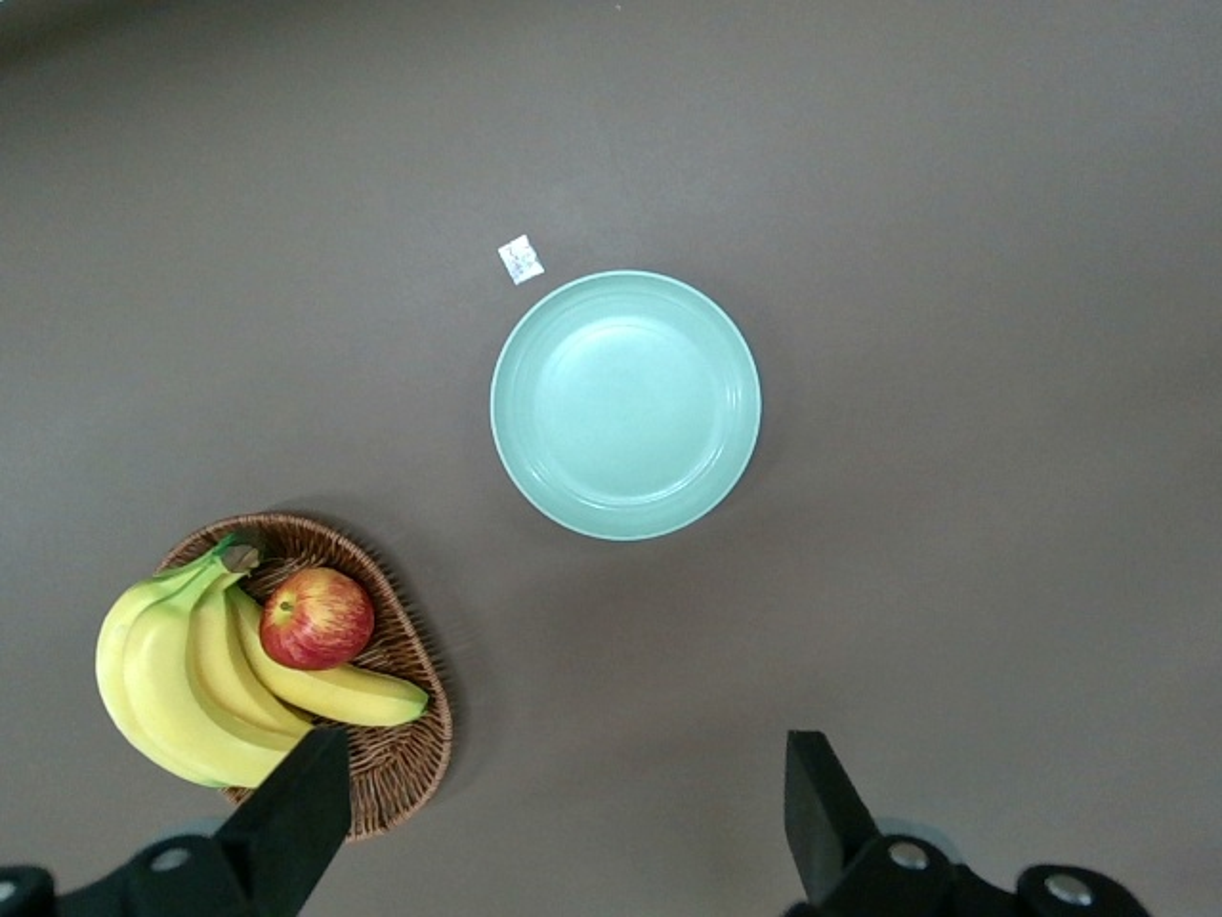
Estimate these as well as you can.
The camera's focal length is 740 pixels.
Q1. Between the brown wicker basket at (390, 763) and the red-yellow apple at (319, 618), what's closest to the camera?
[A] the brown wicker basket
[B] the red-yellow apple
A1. B

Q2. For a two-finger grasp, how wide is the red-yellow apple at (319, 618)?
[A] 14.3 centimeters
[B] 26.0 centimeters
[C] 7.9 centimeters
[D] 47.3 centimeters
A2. C

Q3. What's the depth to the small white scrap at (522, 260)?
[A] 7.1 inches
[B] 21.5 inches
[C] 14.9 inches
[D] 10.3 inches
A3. B

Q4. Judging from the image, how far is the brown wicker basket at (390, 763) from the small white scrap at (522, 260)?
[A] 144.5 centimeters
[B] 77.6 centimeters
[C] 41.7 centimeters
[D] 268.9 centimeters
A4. C

